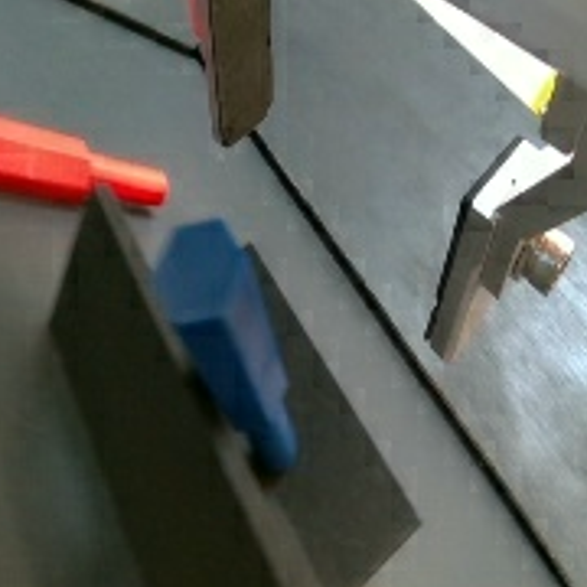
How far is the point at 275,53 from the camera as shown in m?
0.49

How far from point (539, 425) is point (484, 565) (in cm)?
9.6

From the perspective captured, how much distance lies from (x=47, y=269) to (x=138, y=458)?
9.0 centimetres

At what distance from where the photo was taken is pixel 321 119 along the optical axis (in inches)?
17.66

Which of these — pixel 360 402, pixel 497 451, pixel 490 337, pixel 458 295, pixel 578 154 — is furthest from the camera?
pixel 490 337

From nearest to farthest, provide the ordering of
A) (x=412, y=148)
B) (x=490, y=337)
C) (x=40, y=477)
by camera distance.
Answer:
(x=40, y=477) → (x=490, y=337) → (x=412, y=148)

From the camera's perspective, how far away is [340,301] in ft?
1.16

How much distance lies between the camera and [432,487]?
27.5 cm

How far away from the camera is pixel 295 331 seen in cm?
21.8

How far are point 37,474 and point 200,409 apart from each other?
5.9cm

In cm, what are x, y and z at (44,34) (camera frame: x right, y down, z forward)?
(-16.6, -12.9, 34.4)

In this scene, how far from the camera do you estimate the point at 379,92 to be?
0.45m

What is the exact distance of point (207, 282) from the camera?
0.374 feet

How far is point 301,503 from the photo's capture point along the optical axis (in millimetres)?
191

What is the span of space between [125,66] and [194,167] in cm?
9.7

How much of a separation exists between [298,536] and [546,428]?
207 millimetres

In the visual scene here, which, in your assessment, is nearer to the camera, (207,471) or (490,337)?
(207,471)

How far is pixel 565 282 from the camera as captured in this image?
0.36 metres

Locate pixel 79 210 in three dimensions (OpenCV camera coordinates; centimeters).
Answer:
(-10.2, -3.0, 24.7)

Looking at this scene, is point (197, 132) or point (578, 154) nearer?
point (578, 154)

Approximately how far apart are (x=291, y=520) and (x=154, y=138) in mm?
229

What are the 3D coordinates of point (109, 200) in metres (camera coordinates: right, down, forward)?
(-0.061, -0.023, 0.172)

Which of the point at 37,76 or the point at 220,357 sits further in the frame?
the point at 37,76
